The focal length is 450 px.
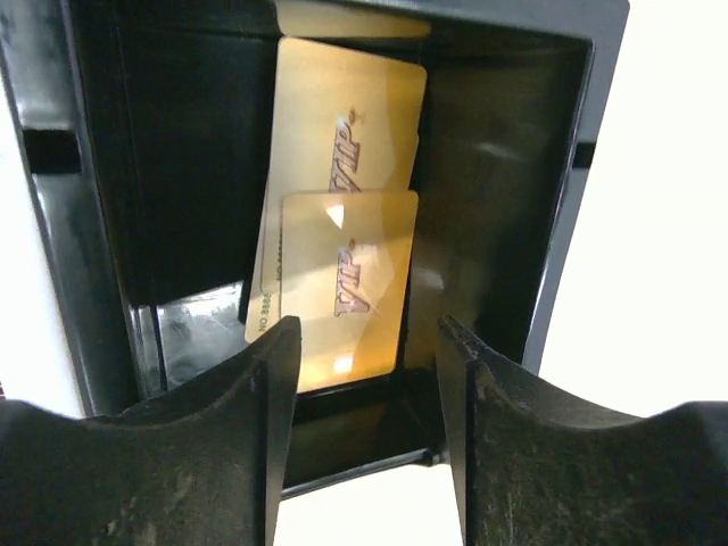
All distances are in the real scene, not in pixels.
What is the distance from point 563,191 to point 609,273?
0.562 ft

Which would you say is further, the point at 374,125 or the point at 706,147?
the point at 706,147

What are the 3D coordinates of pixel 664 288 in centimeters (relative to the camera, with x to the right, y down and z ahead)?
(19.2, 0.6, 29.0)

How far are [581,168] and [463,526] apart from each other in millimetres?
93

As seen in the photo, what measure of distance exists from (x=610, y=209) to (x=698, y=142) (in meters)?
0.069

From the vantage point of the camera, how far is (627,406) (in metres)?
0.331

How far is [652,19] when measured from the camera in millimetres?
201

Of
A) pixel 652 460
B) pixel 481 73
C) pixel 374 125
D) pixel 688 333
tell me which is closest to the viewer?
pixel 652 460

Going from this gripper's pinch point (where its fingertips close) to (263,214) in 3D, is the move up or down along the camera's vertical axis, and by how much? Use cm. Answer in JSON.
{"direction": "up", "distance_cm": 3.8}

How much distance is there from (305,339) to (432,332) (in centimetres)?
5.0

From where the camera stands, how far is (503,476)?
0.237ft

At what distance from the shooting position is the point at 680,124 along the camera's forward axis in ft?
0.774

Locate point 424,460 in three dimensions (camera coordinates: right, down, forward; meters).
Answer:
(0.022, 0.076, 0.187)

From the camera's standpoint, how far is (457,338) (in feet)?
0.391

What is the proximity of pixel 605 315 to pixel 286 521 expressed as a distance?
0.220 m

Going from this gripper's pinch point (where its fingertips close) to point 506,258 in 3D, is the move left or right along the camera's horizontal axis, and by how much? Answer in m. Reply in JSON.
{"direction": "right", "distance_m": 0.042}

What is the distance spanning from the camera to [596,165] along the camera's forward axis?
221 mm

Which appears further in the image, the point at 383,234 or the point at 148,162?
the point at 383,234

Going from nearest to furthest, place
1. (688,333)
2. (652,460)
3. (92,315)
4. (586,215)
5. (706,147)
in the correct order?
1. (652,460)
2. (92,315)
3. (586,215)
4. (706,147)
5. (688,333)

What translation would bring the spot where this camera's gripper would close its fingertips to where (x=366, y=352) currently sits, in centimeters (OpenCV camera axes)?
(-0.1, 1.5, 4.2)

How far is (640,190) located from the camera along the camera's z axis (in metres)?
0.243

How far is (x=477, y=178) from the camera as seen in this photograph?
14.2cm

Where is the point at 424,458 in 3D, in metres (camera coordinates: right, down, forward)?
(0.022, 0.075, 0.187)

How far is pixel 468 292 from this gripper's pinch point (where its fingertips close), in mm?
36

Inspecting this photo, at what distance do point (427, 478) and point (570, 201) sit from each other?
202mm

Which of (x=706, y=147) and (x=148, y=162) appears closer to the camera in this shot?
(x=148, y=162)

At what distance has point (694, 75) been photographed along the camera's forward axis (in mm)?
226
